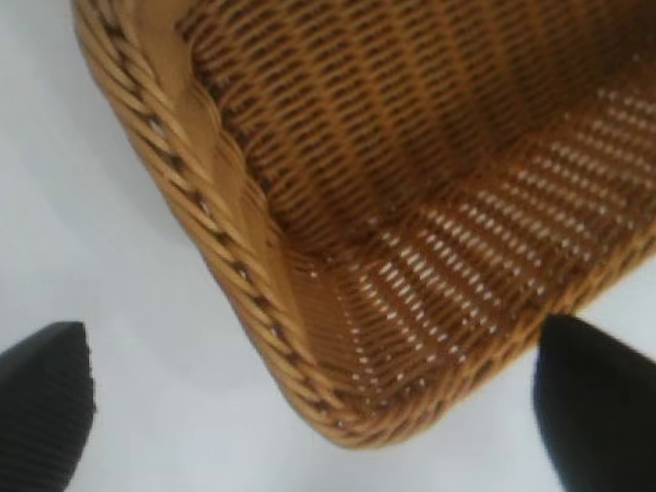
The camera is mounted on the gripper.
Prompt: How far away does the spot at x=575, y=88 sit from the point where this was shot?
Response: 10.3 inches

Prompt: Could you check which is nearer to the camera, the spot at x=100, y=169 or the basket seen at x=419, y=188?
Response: the spot at x=100, y=169

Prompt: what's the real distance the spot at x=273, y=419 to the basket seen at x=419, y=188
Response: 4.2 inches

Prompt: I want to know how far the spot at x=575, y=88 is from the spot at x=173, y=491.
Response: 8.6 inches

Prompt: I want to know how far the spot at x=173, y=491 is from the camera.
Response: 10.4 inches

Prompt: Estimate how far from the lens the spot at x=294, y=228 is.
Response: 9.7 inches

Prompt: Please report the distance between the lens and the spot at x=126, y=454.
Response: 9.9 inches

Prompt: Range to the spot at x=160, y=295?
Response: 9.3 inches

